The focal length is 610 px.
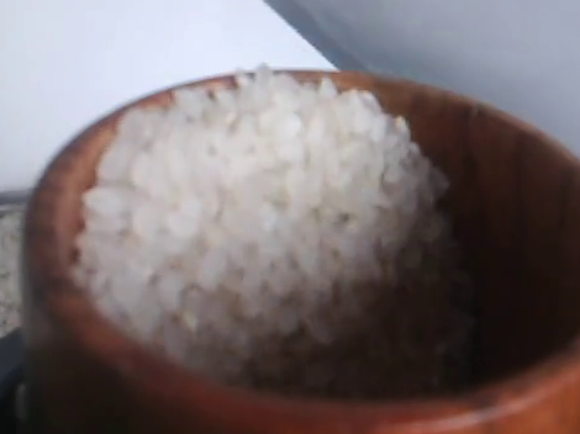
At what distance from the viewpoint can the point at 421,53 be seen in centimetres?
43.6

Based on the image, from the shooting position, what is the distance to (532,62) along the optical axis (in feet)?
1.271

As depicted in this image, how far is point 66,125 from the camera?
1.032 ft

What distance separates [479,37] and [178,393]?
1.299ft

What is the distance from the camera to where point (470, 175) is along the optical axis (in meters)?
0.106

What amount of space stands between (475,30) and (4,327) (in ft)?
1.078

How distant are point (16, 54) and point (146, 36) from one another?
7.4cm

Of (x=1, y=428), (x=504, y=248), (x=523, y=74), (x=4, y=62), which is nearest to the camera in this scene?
(x=1, y=428)

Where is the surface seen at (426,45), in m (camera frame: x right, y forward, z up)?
(0.098, 0.429, 0.123)

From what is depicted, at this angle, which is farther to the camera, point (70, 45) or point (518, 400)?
point (70, 45)

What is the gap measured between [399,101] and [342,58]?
0.375 metres

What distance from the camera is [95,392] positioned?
6.0 cm

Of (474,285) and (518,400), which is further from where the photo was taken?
(474,285)

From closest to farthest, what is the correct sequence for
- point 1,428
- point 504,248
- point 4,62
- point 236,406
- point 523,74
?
point 236,406 < point 1,428 < point 504,248 < point 4,62 < point 523,74

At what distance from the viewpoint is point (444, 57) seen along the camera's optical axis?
0.426m

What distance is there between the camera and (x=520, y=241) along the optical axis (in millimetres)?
99

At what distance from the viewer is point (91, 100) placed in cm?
32.8

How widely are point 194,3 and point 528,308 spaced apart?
13.72 inches

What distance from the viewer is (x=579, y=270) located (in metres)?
0.087

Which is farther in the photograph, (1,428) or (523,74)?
(523,74)

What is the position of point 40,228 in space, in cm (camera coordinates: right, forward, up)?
(-2.9, 7.2, -0.1)

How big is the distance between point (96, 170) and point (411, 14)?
38.1cm

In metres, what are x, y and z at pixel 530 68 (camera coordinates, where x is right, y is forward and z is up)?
(0.156, 0.391, 0.097)
